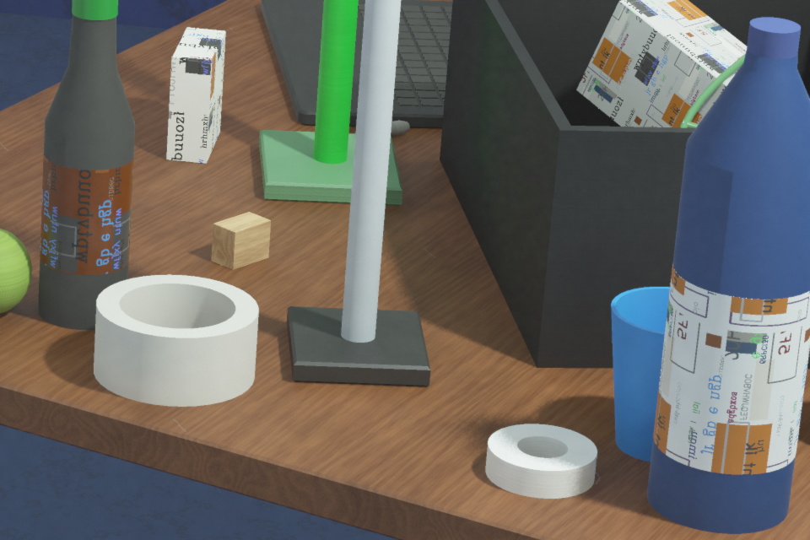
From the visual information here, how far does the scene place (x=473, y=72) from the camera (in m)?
2.485

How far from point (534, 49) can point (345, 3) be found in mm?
170

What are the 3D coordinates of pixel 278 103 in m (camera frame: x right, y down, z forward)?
(-0.102, -0.135, 2.715)

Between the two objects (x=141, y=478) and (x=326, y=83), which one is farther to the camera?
(x=141, y=478)

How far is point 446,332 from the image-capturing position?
7.544ft

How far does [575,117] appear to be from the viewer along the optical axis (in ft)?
8.575

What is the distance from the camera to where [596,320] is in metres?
2.248

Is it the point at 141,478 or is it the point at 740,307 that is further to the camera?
the point at 141,478

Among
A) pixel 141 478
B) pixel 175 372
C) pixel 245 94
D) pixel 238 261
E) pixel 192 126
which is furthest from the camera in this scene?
pixel 141 478

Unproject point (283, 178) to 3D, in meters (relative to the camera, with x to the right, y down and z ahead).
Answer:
(-0.091, -0.069, 2.513)

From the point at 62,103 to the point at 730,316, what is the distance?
19.47 inches

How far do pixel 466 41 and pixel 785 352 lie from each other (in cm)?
58.6

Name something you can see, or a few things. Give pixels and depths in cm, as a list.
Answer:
- block (240, 240): 237.2 cm
- box (196, 95): 255.1 cm

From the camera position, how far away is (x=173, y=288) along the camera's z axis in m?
2.220

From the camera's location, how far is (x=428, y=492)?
206.4 centimetres

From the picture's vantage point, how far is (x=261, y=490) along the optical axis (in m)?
2.100

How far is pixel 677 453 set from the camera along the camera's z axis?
80.16 inches

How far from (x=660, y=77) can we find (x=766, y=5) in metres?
0.182
